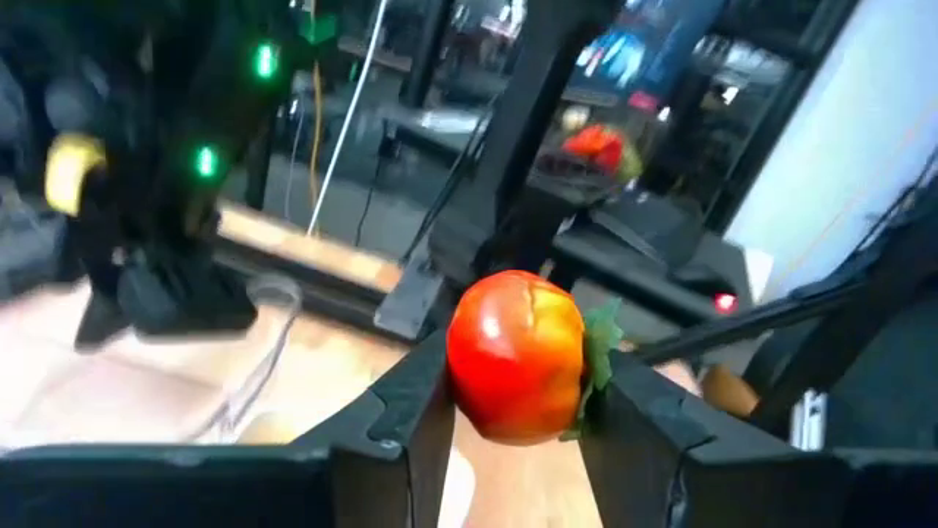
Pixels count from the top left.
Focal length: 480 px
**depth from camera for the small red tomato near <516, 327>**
I'd say 86 mm.

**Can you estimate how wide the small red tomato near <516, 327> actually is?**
Just about 25 mm.

